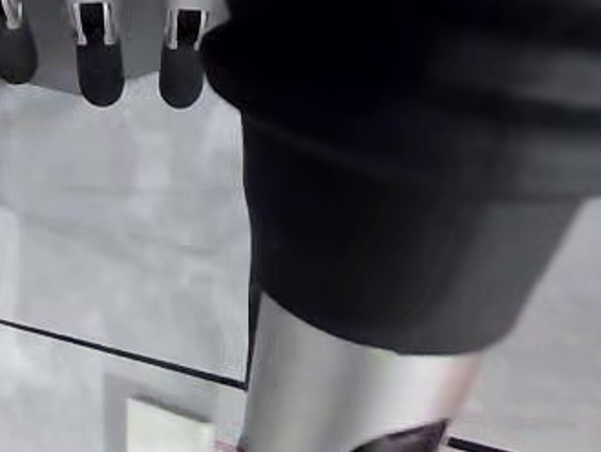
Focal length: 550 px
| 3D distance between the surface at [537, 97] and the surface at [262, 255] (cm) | 3 |
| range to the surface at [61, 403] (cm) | 52 |
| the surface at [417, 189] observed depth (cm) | 5 |
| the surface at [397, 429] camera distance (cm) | 7 |
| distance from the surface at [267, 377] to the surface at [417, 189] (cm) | 3 |
